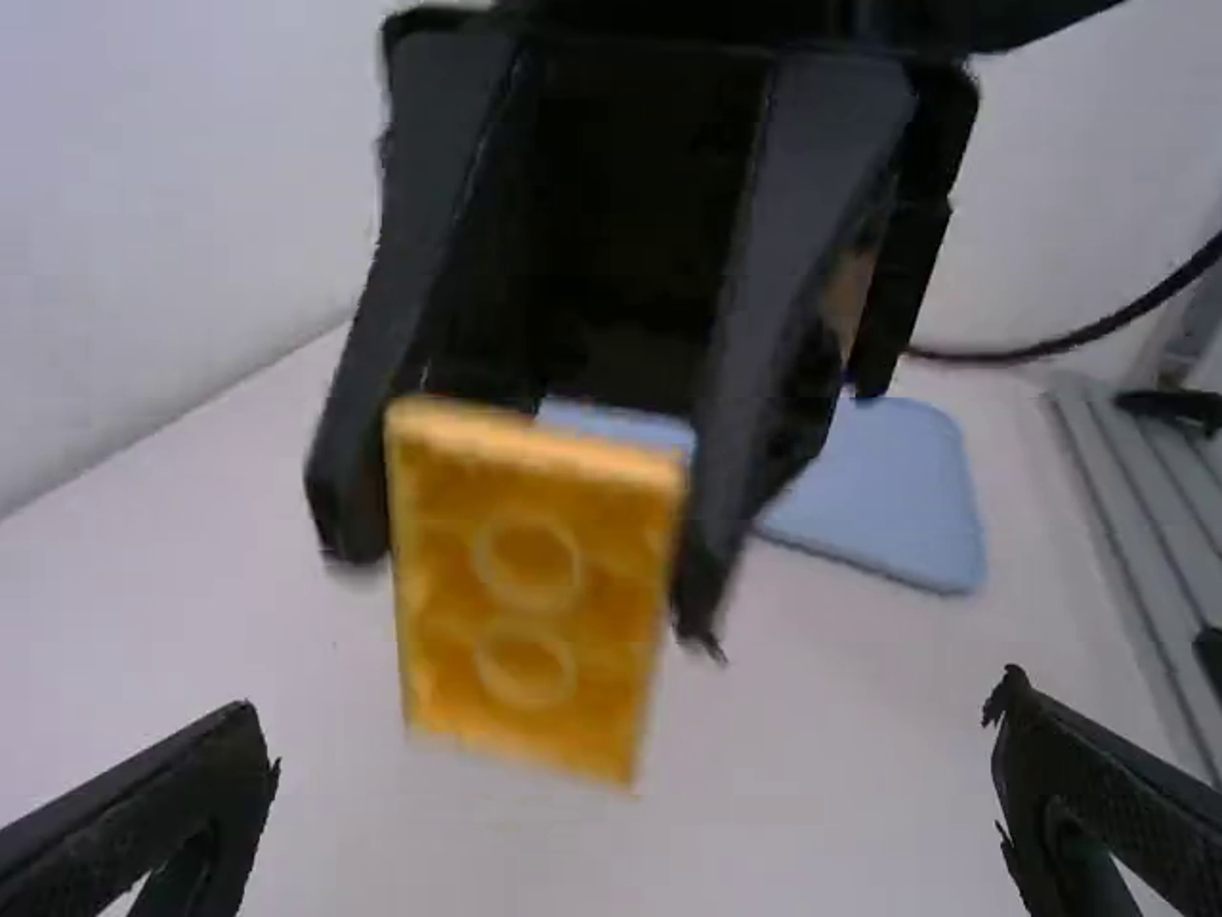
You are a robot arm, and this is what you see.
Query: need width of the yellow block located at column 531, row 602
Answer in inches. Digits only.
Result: 1.1
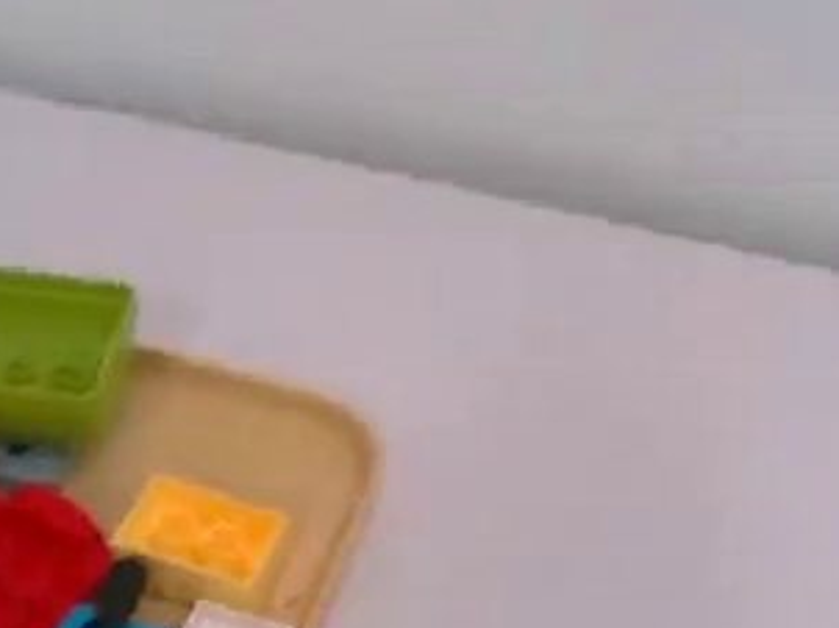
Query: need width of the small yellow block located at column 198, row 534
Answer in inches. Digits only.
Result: 1.9
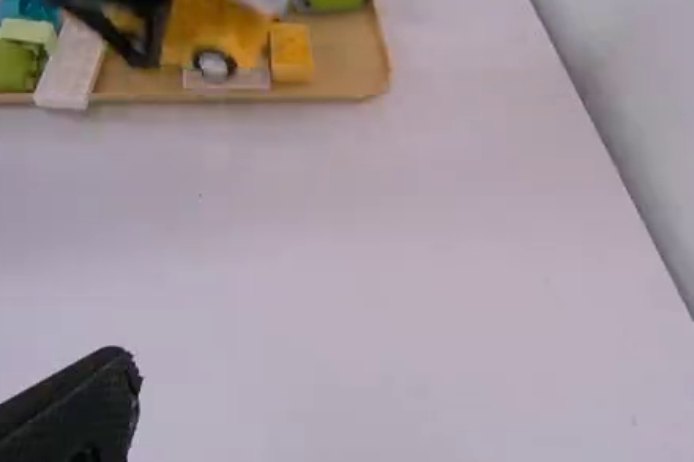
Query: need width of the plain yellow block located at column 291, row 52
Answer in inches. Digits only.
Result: 1.4
